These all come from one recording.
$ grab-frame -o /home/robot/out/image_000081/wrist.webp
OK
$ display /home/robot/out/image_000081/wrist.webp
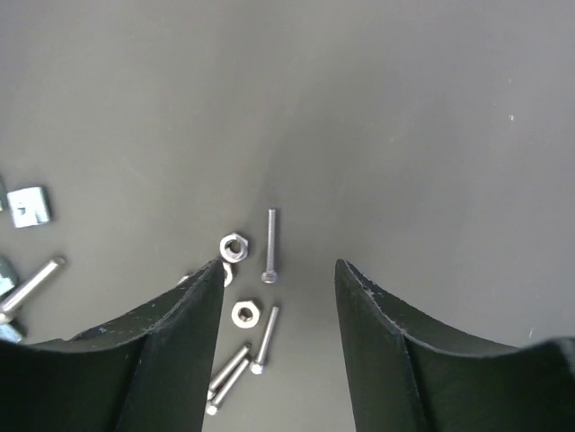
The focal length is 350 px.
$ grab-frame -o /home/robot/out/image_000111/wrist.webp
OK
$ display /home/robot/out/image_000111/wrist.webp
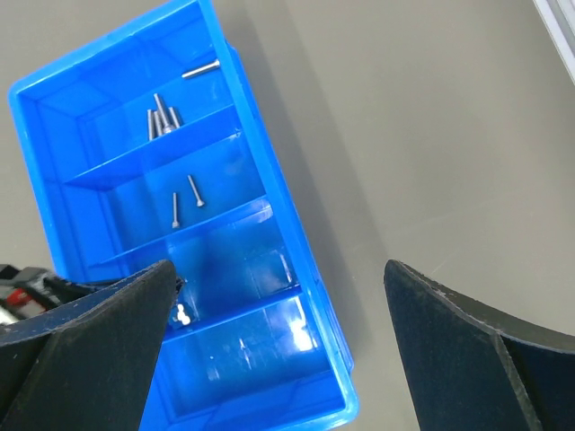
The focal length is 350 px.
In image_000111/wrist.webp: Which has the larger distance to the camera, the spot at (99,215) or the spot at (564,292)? the spot at (99,215)
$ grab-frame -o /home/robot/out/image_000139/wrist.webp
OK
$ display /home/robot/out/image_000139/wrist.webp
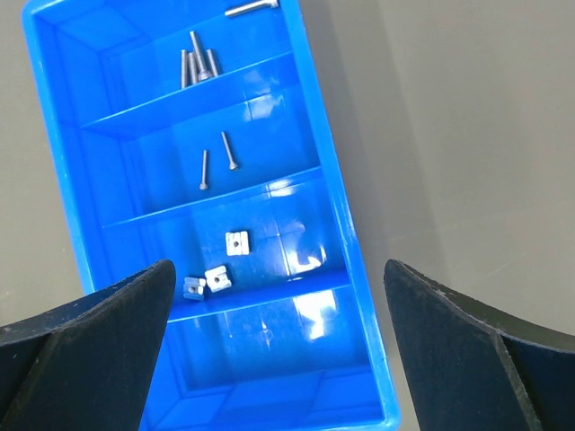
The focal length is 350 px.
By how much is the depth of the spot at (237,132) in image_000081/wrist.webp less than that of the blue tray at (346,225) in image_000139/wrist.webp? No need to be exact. 5 cm
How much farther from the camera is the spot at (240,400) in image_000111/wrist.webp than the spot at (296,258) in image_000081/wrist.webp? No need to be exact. 16 cm
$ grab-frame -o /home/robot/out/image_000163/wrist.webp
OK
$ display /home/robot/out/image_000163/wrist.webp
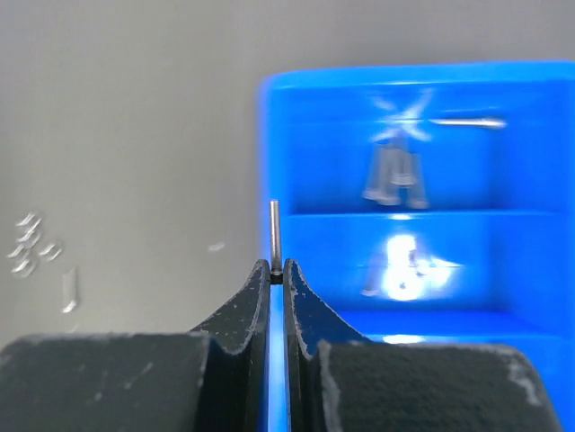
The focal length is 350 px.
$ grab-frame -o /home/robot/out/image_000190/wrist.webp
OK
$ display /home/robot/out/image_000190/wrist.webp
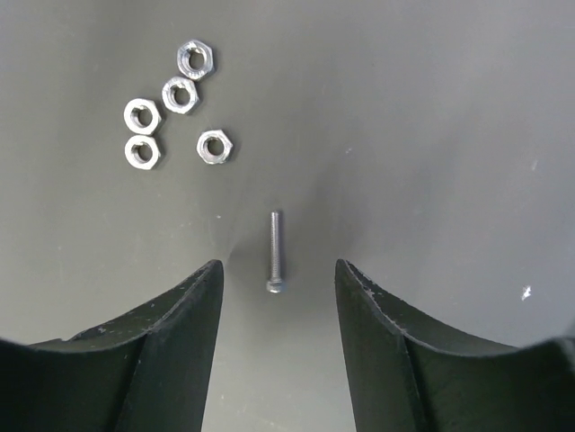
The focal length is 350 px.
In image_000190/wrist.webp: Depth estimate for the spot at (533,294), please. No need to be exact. approx. 16 cm
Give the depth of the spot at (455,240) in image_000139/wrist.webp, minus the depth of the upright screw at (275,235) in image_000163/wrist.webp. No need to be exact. 12 cm
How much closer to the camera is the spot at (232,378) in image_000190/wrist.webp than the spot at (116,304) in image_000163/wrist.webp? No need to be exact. 15 cm
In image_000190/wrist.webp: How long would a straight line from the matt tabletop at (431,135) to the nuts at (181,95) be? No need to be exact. approx. 10 cm
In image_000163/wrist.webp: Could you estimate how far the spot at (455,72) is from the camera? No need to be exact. approx. 22 cm
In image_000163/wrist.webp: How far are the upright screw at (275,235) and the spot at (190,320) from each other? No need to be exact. approx. 20 cm
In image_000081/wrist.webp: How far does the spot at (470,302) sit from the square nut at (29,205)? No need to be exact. approx. 22 cm
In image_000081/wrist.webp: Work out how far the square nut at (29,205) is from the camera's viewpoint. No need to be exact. approx. 18 cm
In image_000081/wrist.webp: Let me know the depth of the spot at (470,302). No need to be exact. approx. 16 cm
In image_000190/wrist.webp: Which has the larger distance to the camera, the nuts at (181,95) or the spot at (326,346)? the spot at (326,346)
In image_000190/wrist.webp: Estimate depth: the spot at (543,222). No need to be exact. approx. 15 cm
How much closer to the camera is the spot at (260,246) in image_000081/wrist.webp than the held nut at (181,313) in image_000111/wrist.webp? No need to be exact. 18 cm
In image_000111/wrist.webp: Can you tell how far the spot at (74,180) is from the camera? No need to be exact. approx. 32 cm
